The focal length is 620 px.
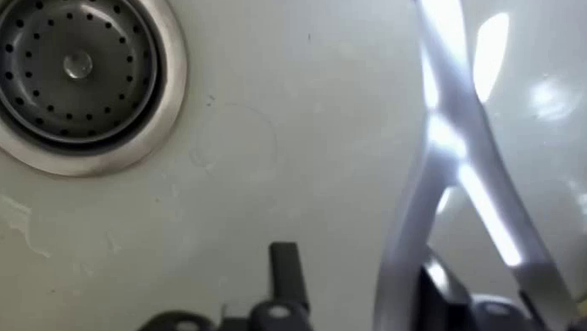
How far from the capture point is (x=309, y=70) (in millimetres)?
308

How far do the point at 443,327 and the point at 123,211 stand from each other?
214mm

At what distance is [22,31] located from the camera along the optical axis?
296mm

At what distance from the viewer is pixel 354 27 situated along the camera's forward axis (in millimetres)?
305

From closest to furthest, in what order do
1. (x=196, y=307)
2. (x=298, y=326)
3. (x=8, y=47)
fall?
(x=298, y=326), (x=8, y=47), (x=196, y=307)

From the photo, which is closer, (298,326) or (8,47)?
(298,326)

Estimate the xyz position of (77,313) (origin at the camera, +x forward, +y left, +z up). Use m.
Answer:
(0.317, 0.115, -0.079)

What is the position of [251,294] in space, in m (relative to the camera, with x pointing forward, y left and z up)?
(0.327, 0.022, -0.069)

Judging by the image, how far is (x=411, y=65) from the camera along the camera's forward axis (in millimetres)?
310

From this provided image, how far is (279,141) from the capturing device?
31.4cm

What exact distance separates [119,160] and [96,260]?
0.054m

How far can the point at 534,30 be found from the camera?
300mm

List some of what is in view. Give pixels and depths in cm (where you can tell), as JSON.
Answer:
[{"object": "forked hanger", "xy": [448, 138]}, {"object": "drain", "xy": [72, 61], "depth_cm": 30.2}]

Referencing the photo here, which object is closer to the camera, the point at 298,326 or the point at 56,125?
the point at 298,326

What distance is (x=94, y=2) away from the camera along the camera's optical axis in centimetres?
29.6

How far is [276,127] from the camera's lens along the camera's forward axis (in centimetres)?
31.3

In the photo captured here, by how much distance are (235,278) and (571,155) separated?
0.573 feet

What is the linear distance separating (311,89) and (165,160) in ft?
0.265
